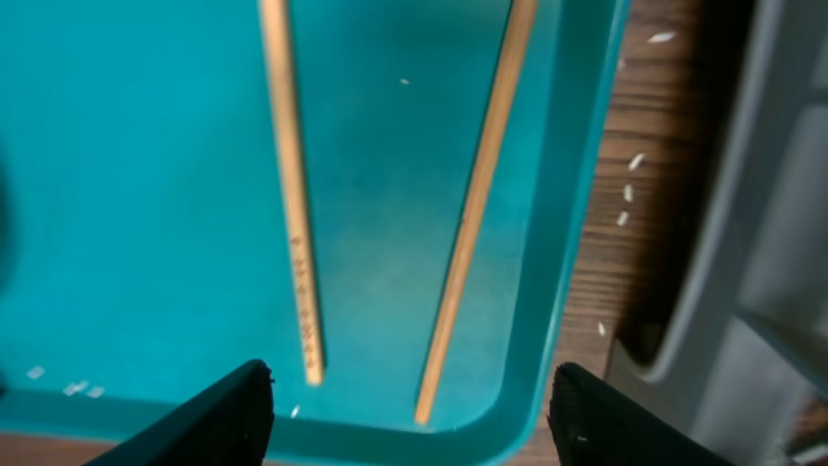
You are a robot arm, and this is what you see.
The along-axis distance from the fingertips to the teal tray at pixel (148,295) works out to 86 mm.
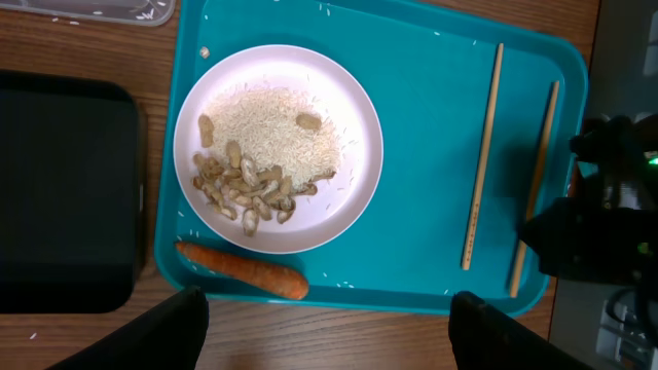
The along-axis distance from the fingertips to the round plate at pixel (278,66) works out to 246 mm.
